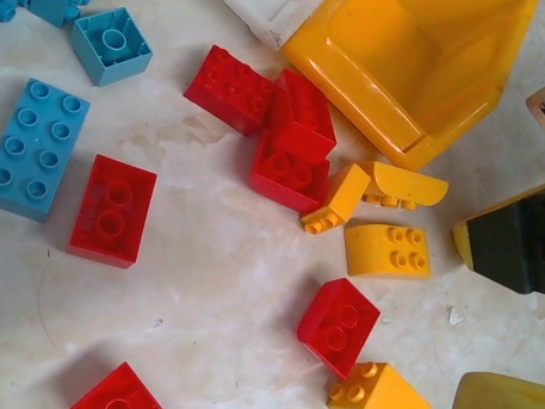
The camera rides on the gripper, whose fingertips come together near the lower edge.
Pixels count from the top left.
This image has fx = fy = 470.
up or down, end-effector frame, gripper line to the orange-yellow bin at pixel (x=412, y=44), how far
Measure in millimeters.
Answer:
Looks like 33 mm up.
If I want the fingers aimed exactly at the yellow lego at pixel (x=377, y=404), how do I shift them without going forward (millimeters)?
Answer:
83 mm to the right and 124 mm down, roughly.
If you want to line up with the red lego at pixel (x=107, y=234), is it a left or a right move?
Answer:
Hmm, left.
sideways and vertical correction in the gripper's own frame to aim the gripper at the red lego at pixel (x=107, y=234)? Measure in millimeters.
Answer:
The sideways and vertical offset from the gripper's axis to the red lego at pixel (x=107, y=234) is 54 mm to the left and 32 mm down.
